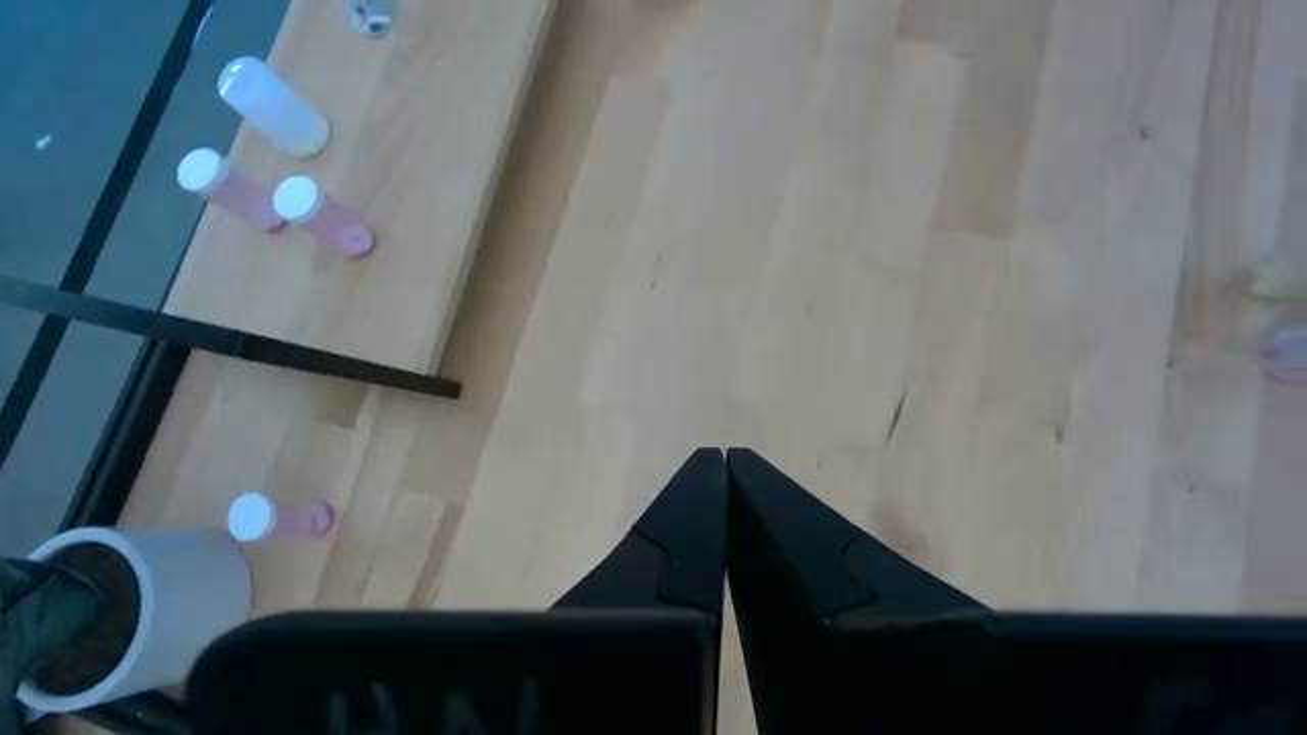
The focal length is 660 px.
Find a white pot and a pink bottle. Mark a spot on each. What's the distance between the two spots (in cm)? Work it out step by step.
White pot: pixel (188, 562), depth ≈ 39.0 cm
Pink bottle: pixel (301, 203), depth ≈ 36.1 cm
Difference in the image plane ≈ 22.3 cm
Depth difference = 39.0 - 36.1 = 2.9 cm
Distance = √(difference in the image plane² + depth difference²) = √(22.3² + 2.9²) = 22.5 cm
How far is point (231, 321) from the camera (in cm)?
42.2
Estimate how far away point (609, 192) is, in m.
0.453
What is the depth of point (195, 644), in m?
0.386
